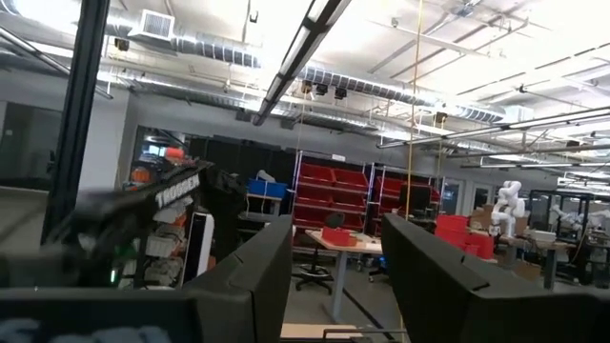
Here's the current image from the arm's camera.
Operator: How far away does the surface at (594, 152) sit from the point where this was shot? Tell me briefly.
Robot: It's about 4.9 m away.
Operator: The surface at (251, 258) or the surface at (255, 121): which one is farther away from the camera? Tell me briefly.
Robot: The surface at (255, 121) lies farther out.
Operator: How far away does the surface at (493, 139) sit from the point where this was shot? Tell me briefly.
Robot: 5.0 m or so.
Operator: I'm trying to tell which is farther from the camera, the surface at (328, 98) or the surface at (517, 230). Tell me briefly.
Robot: The surface at (328, 98) is farther.
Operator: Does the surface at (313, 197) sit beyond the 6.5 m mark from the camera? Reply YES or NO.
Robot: NO
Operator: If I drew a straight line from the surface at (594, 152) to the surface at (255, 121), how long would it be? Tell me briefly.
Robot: Around 5.4 m, point to point.
